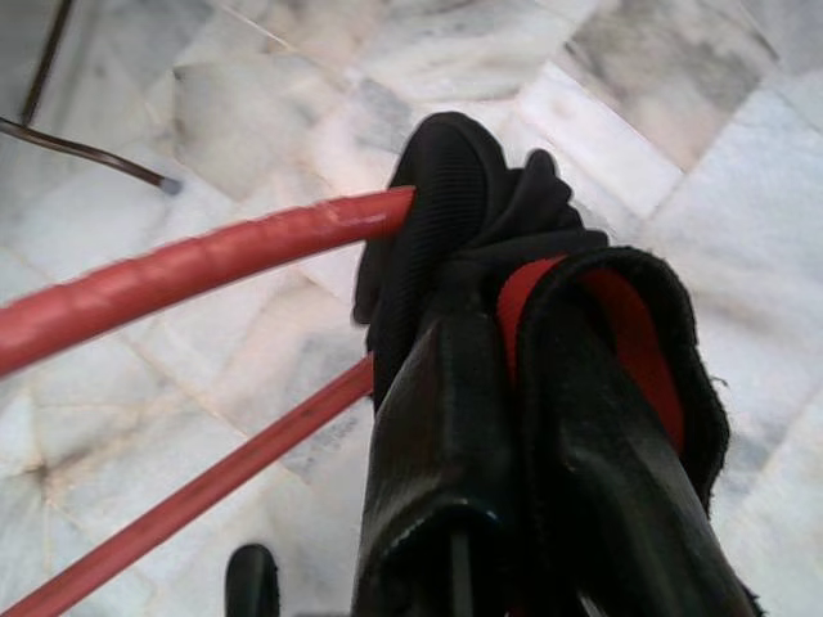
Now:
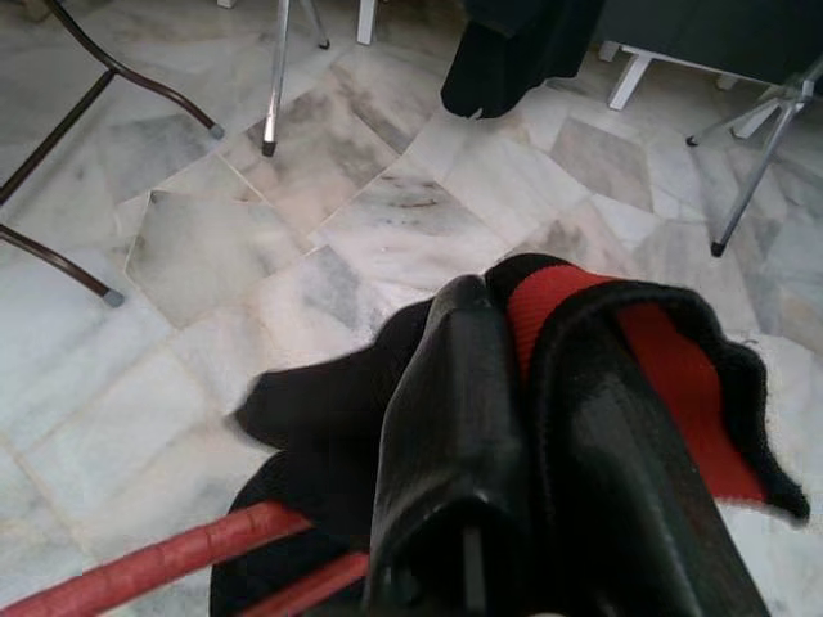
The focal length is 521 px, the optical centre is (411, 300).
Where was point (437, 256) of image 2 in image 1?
[492, 58]
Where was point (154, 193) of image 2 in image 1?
[176, 70]
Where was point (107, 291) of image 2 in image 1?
[161, 179]
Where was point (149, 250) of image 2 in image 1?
[189, 130]
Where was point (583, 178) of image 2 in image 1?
out of view
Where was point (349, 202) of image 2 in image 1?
[380, 23]
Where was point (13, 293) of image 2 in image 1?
[81, 203]
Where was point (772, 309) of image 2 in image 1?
out of view
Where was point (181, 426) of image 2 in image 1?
[268, 292]
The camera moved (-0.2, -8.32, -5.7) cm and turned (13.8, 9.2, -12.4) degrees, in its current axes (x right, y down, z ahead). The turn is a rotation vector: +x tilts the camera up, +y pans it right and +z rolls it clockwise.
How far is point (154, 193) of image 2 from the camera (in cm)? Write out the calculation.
Same point in image 1: (176, 70)
Lens distortion: small
Without the rotation = (176, 70) rotated by (-13.8, -9.2, 12.4) degrees = (136, 143)
Parallax in y = 143 - 193 = -50 px
Pixels from centre = 143 - 300 = -157 px
Depth = (focal length * move down - pixels from centre * move ahead) / parallax = (521 * (-8.32) - (-157) * (-5.7)) / (-50) = (-4334.72 - 894.9) / (-50) = -5229.62 / (-50) = 104.6 cm
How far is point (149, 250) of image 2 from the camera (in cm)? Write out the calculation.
Same point in image 1: (189, 130)
Lens distortion: small
Without the rotation = (189, 130) rotated by (-13.8, -9.2, 12.4) degrees = (130, 200)
Parallax in y = 200 - 250 = -50 px
Pixels from centre = 200 - 300 = -100 px
Depth = (focal length * move down - pixels from centre * move ahead) / parallax = (521 * (-8.32) - (-100) * (-5.7)) / (-50) = (-4334.72 - 570) / (-50) = -4904.72 / (-50) = 98.1 cm
